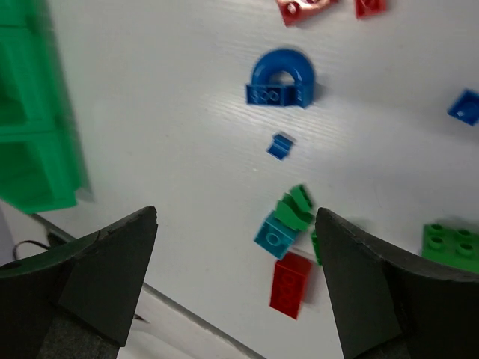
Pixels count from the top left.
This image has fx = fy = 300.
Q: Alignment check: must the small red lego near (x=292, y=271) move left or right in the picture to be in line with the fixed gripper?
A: Left
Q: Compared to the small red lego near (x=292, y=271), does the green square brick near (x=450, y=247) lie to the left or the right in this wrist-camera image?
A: Right
